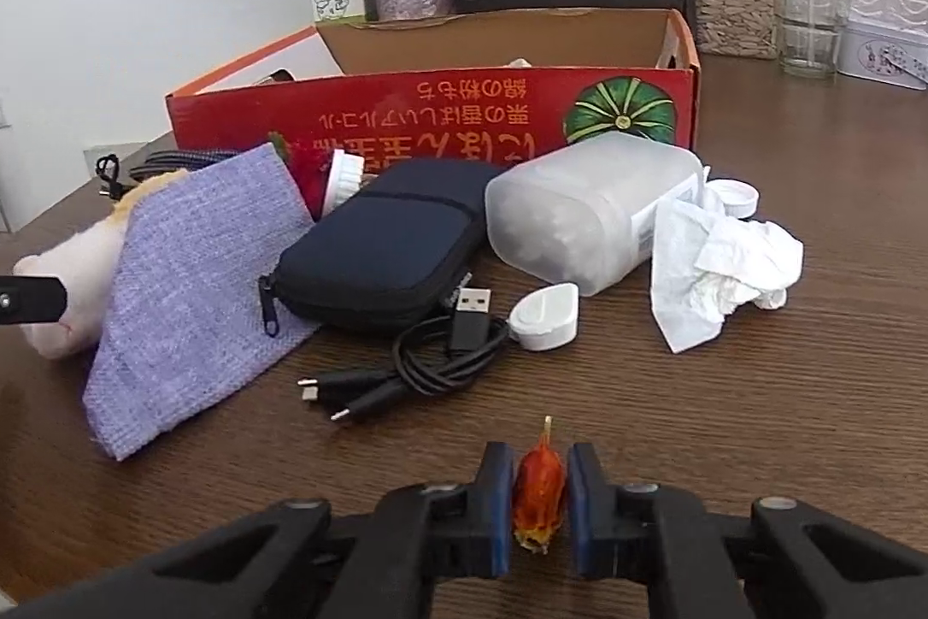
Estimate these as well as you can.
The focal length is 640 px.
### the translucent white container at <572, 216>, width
Just about 9.9cm.

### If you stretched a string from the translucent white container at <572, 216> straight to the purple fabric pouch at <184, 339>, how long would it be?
Just about 15.8cm.

